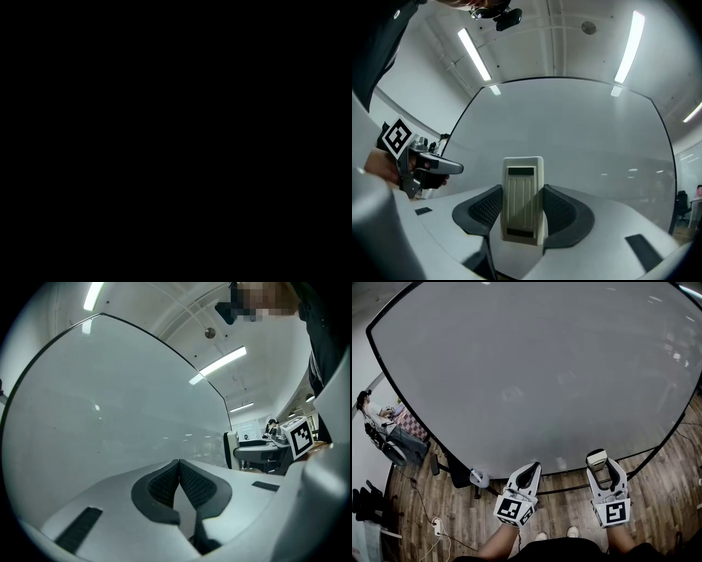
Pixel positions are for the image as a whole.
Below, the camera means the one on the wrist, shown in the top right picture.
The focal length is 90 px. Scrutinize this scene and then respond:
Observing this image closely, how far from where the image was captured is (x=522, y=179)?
0.319 ft

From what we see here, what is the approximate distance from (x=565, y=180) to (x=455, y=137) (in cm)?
55.0

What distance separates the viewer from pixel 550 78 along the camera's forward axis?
0.42m

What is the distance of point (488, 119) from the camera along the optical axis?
0.38m

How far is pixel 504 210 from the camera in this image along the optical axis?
3.42 inches

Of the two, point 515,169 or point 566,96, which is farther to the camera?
point 566,96

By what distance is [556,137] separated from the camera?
26.4cm

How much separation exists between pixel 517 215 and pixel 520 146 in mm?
210

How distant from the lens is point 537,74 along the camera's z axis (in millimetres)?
1856

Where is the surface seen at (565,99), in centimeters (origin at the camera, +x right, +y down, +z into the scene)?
(16.6, -17.5, 32.9)

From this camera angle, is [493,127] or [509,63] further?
[509,63]

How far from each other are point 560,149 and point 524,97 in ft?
0.97

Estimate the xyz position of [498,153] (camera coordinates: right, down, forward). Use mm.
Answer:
(-100, 47, 287)

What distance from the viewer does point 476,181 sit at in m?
0.26

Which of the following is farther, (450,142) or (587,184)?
(450,142)

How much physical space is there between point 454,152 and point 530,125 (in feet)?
1.30

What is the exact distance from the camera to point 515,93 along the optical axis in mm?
424
